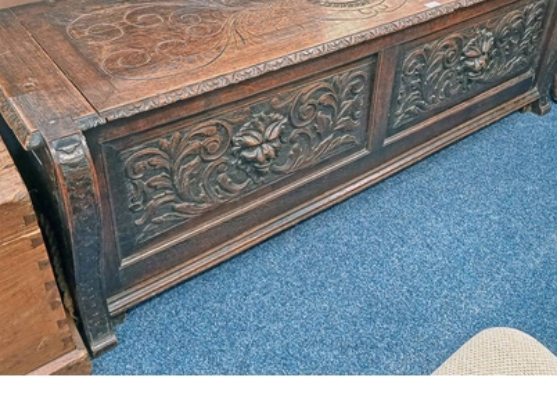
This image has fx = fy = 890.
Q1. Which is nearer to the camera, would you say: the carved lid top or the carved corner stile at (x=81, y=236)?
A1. I'd say the carved corner stile.

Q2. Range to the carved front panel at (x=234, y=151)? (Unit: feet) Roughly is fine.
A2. Around 7 feet.

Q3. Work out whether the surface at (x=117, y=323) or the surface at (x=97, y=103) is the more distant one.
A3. The more distant is the surface at (x=117, y=323).

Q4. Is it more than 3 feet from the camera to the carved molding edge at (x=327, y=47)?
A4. Yes

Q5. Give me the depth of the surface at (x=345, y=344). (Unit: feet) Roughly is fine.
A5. 7 feet.

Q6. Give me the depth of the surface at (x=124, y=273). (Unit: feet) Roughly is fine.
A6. Close to 7 feet.

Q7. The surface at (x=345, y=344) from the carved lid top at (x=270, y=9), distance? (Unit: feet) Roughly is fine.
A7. roughly 3 feet

